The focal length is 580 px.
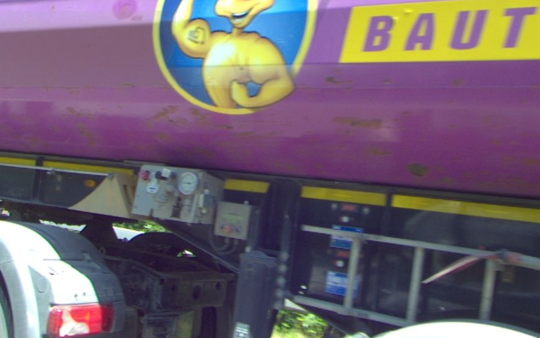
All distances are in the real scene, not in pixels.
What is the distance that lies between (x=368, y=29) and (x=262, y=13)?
1.51 feet

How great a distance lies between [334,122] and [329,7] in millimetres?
426

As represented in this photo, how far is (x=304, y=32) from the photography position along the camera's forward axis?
232 cm

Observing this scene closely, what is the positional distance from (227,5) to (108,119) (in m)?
0.96

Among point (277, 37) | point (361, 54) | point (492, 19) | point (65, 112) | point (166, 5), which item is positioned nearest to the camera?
point (492, 19)

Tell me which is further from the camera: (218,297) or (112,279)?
(218,297)

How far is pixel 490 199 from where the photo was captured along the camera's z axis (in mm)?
2313

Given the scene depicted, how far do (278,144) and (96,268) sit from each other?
1.00 meters

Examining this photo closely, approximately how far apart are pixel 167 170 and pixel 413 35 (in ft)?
5.17

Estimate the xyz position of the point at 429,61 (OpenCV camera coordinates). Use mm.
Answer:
(563, -361, 2113)

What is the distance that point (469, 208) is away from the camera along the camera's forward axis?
2.34 metres

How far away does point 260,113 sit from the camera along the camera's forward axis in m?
2.55

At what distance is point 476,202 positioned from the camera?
2.33 meters

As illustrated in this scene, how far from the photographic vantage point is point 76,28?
2.92m

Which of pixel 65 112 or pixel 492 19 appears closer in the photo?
pixel 492 19

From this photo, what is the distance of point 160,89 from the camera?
2740mm

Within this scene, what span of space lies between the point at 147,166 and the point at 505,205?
6.41 feet

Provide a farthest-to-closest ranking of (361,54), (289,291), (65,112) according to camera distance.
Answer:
(289,291) > (65,112) > (361,54)

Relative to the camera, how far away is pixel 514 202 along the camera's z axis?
7.50 ft

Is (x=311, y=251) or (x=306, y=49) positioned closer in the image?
(x=306, y=49)

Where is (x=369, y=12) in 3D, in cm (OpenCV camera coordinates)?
(37, -56, 223)

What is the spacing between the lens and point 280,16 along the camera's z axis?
237cm

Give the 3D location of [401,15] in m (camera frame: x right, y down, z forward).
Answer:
(0.47, -0.52, 2.14)
